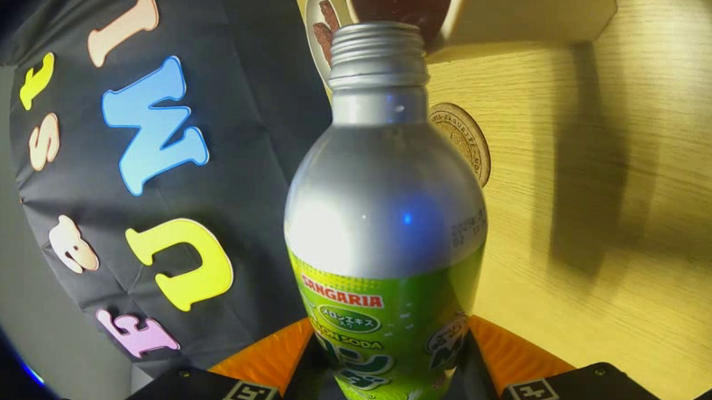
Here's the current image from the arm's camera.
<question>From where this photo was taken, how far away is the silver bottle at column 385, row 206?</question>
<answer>7.3 centimetres.</answer>
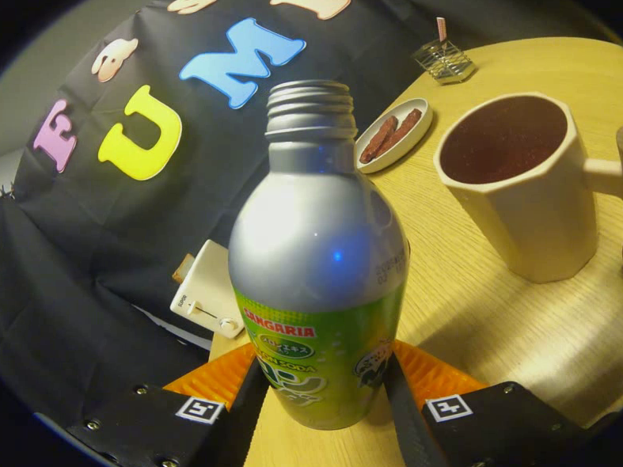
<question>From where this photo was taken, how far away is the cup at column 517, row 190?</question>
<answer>7.8 centimetres.</answer>
